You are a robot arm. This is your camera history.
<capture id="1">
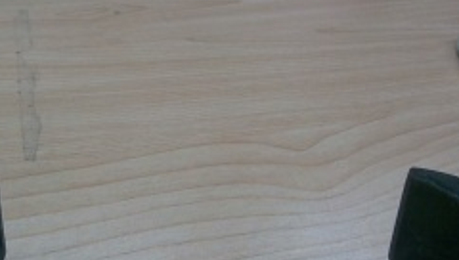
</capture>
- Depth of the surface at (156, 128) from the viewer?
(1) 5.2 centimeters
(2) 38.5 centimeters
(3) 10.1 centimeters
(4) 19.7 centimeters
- 4
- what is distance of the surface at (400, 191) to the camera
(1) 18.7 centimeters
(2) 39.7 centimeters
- 1
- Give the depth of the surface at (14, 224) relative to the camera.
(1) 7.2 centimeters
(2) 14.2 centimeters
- 2
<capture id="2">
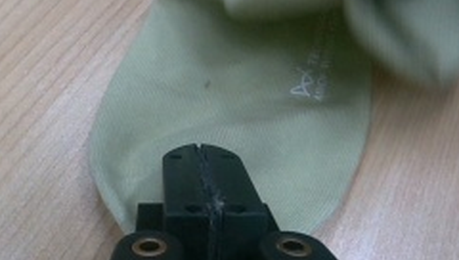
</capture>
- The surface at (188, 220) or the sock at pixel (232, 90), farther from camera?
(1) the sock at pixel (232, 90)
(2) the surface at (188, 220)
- 1
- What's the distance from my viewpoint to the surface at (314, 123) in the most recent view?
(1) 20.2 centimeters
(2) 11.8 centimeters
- 2
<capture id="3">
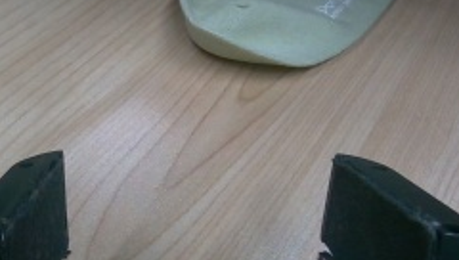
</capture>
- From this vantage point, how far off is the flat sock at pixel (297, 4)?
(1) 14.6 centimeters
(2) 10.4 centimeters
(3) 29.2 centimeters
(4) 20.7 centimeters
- 4
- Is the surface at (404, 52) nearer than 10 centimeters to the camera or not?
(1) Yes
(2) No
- 2
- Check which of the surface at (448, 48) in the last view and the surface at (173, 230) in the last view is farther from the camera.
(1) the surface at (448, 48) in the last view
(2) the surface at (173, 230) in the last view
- 1
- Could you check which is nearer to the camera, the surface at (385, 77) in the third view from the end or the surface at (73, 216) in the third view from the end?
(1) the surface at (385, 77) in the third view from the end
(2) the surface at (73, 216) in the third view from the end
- 2
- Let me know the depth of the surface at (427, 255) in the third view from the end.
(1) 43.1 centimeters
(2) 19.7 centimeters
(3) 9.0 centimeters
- 3
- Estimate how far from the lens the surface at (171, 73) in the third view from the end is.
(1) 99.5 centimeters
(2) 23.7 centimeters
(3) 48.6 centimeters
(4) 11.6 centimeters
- 2
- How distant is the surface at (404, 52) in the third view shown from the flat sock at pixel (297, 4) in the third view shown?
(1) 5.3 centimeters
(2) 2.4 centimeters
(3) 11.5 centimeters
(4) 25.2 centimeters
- 1
